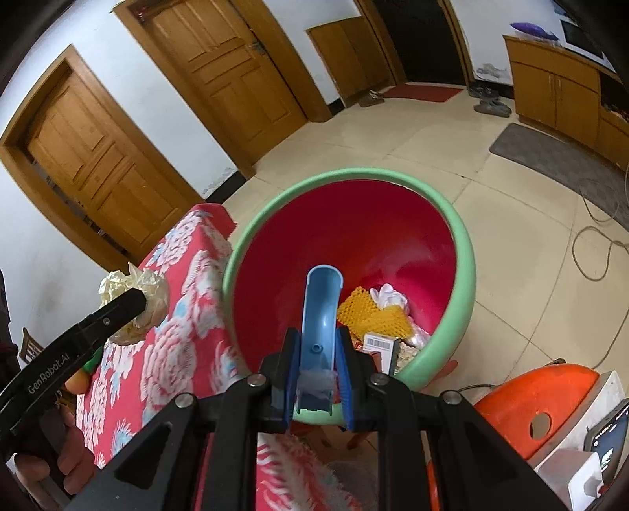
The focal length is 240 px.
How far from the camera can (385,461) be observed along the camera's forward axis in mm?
44

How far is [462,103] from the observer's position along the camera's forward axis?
1.211 metres

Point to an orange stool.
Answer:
[550, 397]

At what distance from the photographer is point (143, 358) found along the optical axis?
228 millimetres

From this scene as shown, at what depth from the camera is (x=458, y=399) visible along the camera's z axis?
62 mm

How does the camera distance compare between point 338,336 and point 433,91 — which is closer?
point 338,336

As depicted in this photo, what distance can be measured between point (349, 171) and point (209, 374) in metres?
0.236

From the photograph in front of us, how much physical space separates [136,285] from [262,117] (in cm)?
218.0

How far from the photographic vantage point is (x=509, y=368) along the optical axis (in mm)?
443

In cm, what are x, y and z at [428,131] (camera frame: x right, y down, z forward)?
(67.7, -85.2, 115.1)

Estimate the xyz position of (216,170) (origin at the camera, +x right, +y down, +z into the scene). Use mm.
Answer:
(-756, -785, 1609)

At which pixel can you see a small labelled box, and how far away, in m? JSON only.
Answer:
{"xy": [379, 344], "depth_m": 0.320}

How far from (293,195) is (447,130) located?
4.490 ft

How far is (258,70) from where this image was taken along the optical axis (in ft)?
4.939

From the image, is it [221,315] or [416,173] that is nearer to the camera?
[221,315]

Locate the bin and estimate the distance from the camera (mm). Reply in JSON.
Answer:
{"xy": [464, 275], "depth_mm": 126}

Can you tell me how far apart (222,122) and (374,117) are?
1.215 metres

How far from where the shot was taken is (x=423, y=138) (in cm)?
112.6

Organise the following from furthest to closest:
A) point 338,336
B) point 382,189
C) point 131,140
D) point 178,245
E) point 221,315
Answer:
point 131,140
point 178,245
point 382,189
point 221,315
point 338,336

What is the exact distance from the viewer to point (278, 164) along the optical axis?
1711 millimetres
